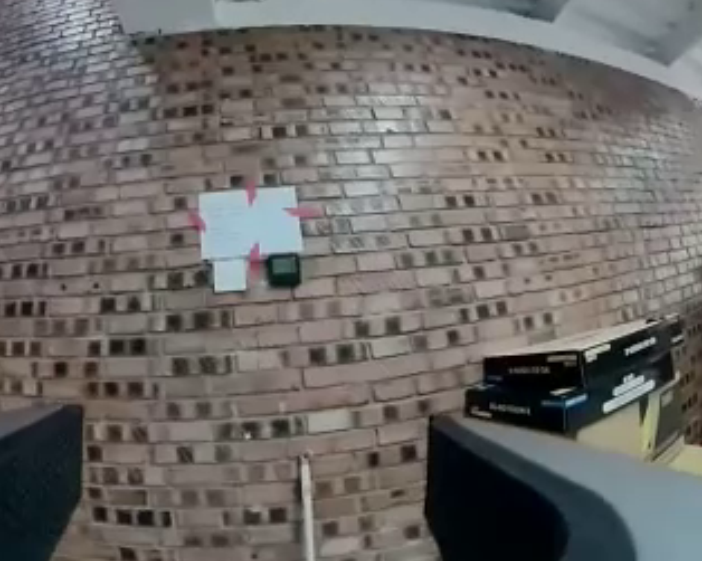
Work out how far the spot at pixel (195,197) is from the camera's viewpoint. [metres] 0.919
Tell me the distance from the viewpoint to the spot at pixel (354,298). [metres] 0.976
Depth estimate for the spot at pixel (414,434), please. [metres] 0.937
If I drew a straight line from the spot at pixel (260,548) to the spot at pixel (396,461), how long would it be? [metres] 0.434
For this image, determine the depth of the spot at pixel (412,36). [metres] 1.299
